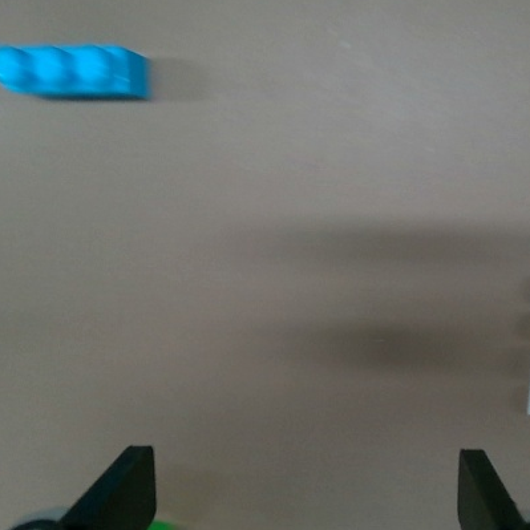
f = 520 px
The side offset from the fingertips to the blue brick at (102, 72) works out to 6.2 in to the left.
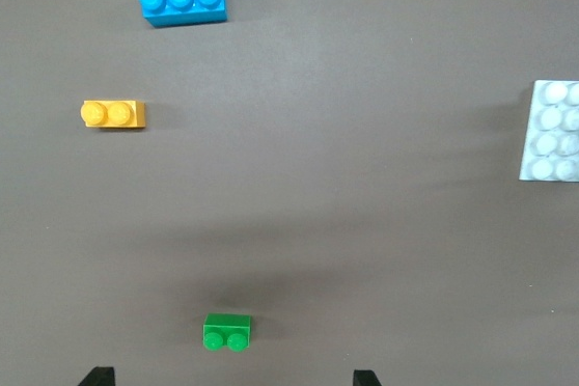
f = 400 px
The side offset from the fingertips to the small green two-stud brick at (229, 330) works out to 1.3 in to the left.
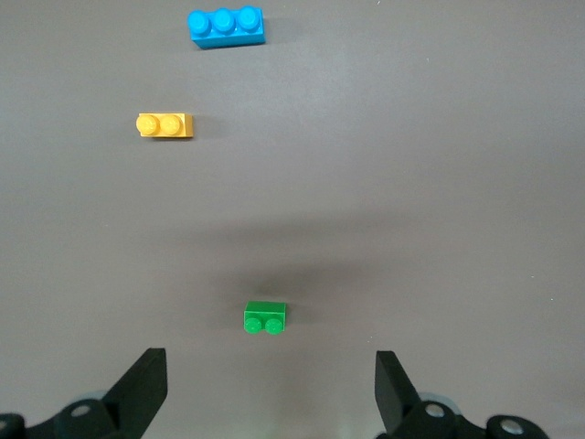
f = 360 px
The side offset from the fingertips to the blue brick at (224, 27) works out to 3.1 in to the left.
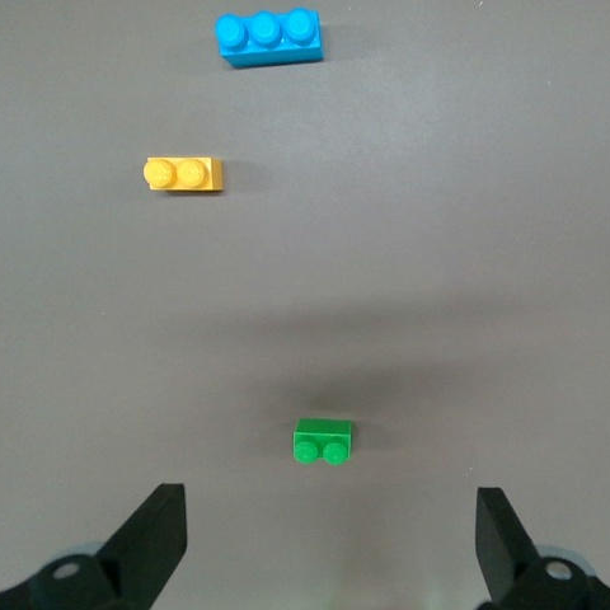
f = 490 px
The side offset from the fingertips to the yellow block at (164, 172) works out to 7.1 in to the left.
